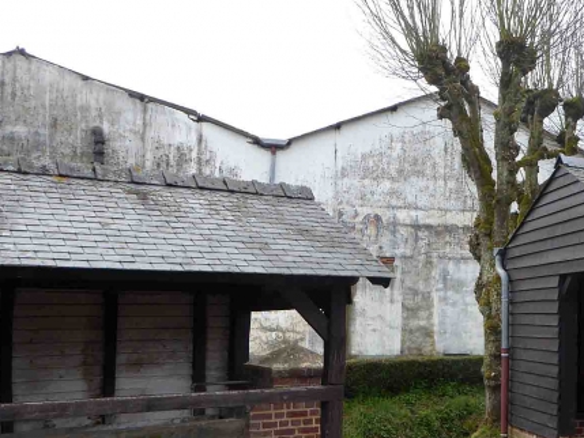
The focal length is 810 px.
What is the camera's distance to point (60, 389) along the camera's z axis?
24.9ft

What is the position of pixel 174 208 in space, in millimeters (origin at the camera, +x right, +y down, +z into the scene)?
(-994, -85, 7082)

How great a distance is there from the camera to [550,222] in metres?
8.49

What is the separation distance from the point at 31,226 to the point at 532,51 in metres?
7.46

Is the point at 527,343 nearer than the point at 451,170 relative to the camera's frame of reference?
Yes

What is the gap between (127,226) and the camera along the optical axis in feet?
21.1

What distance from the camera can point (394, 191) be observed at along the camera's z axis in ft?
59.6

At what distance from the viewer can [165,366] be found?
8.10 m

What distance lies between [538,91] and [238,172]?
26.1 ft

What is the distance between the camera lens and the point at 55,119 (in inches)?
663

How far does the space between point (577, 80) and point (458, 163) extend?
4.99 m

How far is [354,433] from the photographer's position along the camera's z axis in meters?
12.2

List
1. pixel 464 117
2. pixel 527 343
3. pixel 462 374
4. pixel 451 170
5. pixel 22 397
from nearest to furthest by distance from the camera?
pixel 22 397 → pixel 527 343 → pixel 464 117 → pixel 462 374 → pixel 451 170

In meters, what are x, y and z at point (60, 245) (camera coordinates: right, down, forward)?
(-1.58, 0.19, 5.76)

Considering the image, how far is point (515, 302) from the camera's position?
30.7ft

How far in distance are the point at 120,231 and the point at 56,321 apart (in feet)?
5.91

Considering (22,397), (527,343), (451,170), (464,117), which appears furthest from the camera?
(451,170)

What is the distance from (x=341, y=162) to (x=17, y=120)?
6643 millimetres

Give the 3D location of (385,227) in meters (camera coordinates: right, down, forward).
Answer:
(2.10, 0.20, 18.07)

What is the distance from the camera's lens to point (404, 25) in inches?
465

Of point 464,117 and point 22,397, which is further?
point 464,117

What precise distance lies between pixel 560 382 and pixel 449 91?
434 centimetres

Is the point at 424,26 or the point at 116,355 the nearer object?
the point at 116,355
